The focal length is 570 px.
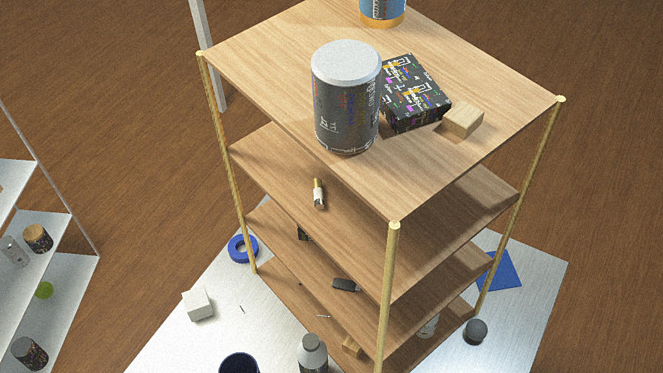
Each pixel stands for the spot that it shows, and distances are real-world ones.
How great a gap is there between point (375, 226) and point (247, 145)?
0.258m

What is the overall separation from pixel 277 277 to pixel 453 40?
653 mm

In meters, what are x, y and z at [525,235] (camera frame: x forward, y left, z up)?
(2.378, -0.815, -0.206)

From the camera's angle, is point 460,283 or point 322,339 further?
point 322,339

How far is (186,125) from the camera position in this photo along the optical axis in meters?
2.826

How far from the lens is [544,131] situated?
0.742 m

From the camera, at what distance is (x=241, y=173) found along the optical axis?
2624 millimetres

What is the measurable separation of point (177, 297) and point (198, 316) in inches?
45.13

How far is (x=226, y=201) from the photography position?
2.524 metres

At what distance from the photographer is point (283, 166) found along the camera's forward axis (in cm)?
89.5

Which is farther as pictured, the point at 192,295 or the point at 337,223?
the point at 192,295

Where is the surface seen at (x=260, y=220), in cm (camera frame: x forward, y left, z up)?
(106.8, 13.5, -6.5)

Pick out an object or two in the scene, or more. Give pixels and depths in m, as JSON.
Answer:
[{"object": "ball", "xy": [476, 329], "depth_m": 1.094}, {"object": "can", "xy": [346, 95], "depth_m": 0.574}, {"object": "battery", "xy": [318, 193], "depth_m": 0.842}]

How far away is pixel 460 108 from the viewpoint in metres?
0.663

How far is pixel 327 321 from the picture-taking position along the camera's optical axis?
3.761 ft

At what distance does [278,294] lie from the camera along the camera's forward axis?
1.186 m

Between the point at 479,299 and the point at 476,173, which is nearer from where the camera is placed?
the point at 476,173

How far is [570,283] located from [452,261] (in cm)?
145.2
